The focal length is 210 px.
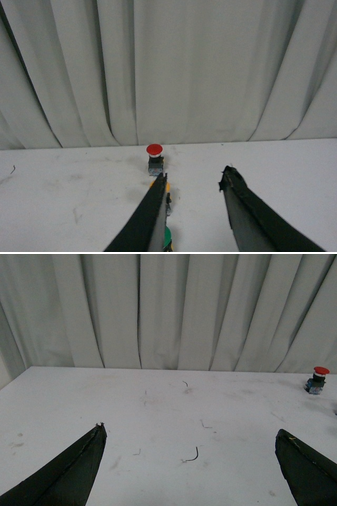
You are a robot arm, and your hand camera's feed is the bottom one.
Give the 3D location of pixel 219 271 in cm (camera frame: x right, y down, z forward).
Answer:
(12.6, -27.5, 51.2)

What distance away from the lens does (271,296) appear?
1.790ft

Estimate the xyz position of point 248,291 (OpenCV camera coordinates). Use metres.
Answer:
(0.212, -0.244, 0.553)

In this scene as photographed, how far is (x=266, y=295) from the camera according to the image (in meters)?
0.546

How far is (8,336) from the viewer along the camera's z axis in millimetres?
601

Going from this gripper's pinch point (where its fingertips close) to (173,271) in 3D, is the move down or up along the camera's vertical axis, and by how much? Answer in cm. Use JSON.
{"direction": "up", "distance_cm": 29.9}

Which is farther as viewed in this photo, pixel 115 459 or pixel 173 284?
pixel 173 284

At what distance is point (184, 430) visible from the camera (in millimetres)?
463

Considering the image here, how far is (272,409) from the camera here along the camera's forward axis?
542mm

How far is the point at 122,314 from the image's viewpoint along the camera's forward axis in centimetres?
57.8

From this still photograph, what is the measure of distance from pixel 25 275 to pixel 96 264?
0.192m

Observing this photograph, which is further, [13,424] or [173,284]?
[173,284]

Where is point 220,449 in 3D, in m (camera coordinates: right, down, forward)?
(0.105, 0.134, 0.420)

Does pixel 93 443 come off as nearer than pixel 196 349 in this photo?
Yes

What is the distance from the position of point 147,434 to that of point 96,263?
0.426 meters

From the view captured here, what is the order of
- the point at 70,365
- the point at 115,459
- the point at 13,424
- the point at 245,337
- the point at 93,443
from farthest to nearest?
the point at 70,365 → the point at 245,337 → the point at 13,424 → the point at 115,459 → the point at 93,443

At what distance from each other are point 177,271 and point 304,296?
345 millimetres

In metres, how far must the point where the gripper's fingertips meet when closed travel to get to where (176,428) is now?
0.375

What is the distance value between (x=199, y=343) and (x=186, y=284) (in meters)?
0.173

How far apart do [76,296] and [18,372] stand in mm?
317

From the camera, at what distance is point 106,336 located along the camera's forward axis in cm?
62.3

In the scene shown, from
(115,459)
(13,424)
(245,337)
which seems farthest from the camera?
(245,337)

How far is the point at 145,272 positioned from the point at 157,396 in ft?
1.036

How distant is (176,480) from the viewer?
355mm

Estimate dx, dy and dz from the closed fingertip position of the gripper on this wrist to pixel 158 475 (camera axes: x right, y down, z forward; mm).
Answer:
(-27, 139, 261)

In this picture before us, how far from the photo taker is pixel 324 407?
561 mm

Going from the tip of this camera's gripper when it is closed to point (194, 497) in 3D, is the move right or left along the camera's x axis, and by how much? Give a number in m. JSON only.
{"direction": "right", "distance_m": 0.032}
